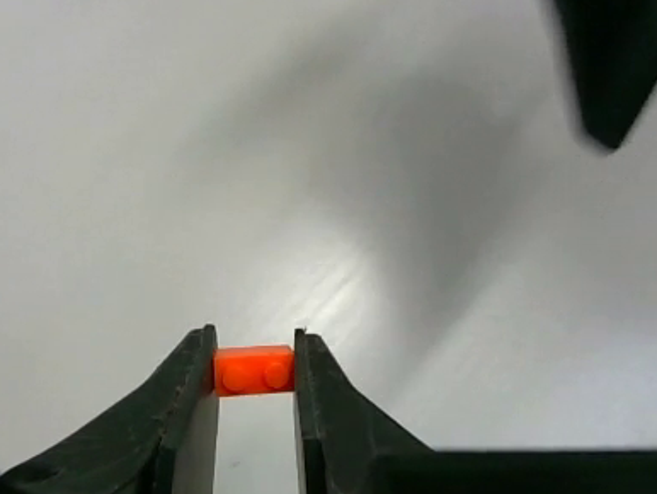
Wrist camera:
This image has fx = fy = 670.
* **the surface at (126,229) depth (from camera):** 37.7 cm
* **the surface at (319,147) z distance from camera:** 39.8 cm
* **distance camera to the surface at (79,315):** 36.2 cm
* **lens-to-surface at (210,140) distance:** 39.4 cm
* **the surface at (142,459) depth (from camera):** 7.8 cm
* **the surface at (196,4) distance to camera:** 41.5 cm
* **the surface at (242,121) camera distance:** 39.8 cm
